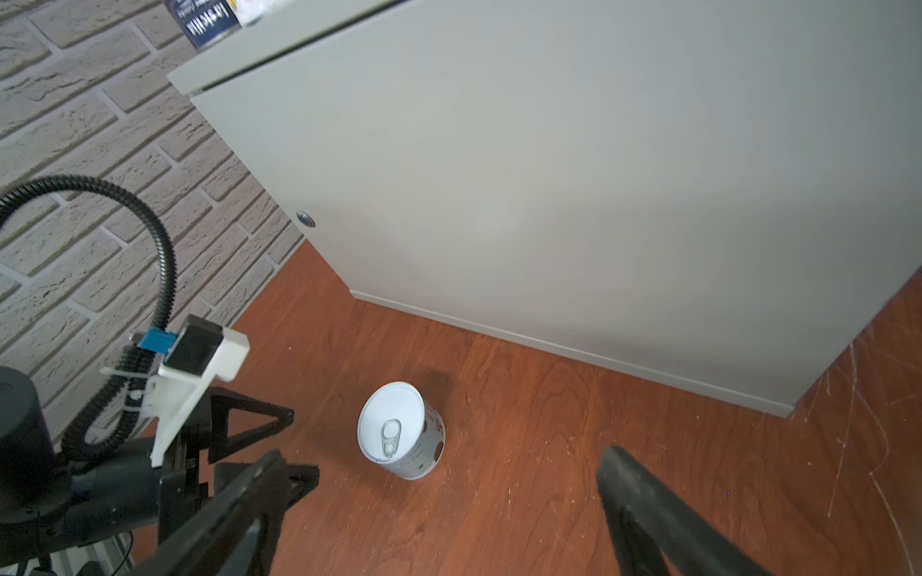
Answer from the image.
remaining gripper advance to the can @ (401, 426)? 16.2cm
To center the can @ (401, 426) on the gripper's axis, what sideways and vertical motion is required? left by 3.7cm and down by 17.5cm
